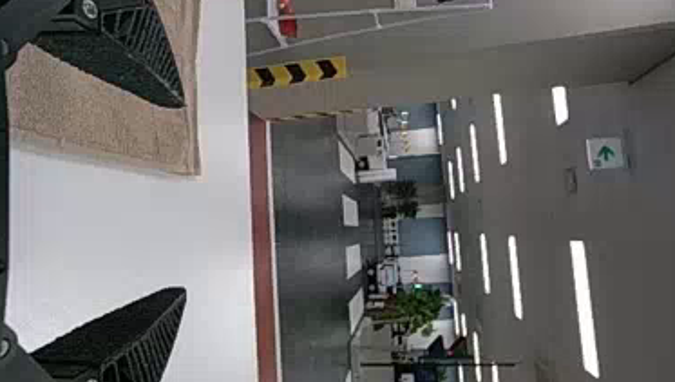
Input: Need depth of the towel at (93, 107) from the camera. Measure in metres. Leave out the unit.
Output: 0.370
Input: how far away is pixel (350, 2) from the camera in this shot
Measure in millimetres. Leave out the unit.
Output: 2284
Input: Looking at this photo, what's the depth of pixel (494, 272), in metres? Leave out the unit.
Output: 7.408
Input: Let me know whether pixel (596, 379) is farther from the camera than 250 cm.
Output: yes
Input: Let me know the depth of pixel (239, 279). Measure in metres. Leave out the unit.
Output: 0.645
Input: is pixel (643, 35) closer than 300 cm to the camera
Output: yes
